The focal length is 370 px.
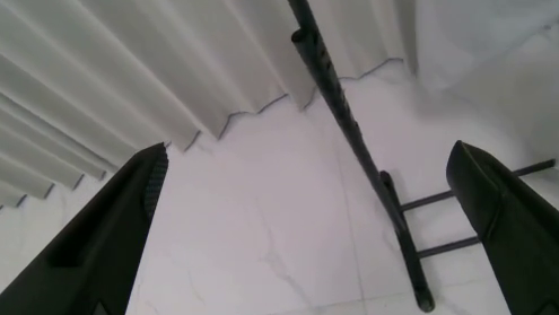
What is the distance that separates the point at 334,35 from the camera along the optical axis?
1255 millimetres

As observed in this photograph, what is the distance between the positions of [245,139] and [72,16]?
716 mm

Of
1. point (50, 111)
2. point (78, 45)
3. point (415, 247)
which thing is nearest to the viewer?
point (415, 247)

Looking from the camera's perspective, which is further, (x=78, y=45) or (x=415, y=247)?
(x=78, y=45)

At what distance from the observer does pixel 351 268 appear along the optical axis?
1055 millimetres

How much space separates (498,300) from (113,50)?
52.02 inches

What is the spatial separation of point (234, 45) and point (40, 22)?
58.4 cm

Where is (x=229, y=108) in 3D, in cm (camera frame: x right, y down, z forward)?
(-20.8, -20.2, 153.3)

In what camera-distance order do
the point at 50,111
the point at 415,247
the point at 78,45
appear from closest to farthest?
the point at 415,247, the point at 78,45, the point at 50,111

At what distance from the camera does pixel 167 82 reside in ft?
4.289

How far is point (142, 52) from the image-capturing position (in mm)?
1212

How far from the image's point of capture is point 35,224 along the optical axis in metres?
1.791

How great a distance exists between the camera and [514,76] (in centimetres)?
114.6

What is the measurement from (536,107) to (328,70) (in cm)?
90.3

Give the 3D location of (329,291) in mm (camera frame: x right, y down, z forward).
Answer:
(142, 385, 1046)

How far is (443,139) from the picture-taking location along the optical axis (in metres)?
1.137

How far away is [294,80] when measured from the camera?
134.5 cm

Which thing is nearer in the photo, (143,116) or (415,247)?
(415,247)

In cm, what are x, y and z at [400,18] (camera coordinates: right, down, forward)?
(38.3, -44.1, 117.2)

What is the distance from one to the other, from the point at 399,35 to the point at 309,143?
47.1 centimetres

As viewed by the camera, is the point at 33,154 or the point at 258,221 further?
the point at 33,154

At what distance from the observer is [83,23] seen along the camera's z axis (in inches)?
44.15

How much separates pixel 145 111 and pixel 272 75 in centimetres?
50.6
